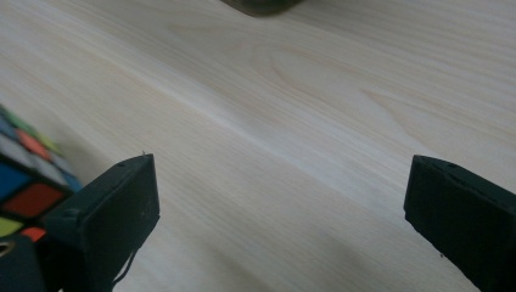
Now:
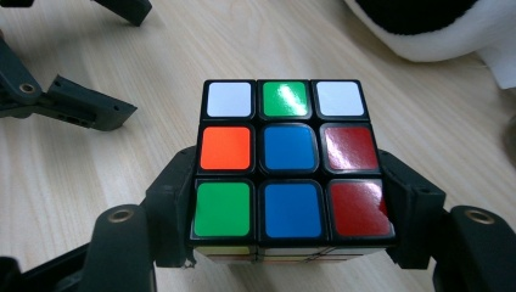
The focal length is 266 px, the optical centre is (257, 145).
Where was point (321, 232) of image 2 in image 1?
moved
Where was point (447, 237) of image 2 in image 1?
on the gripper
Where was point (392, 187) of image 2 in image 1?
on the gripper
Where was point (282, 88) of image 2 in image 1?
out of view
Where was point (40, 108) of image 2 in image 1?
moved
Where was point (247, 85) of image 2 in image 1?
out of view
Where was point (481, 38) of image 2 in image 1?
out of view
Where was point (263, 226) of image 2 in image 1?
out of view
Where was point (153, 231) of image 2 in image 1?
on the gripper
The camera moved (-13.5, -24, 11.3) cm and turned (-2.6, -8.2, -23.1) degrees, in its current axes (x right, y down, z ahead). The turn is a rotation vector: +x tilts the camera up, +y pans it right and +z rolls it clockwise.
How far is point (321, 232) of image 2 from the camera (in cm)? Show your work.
Same point in image 1: it moved, so can't triangulate
Depth ≈ 6.5 cm
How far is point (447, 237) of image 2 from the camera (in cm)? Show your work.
Same point in image 1: it moves with the camera, so can't triangulate
Depth ≈ 6.0 cm
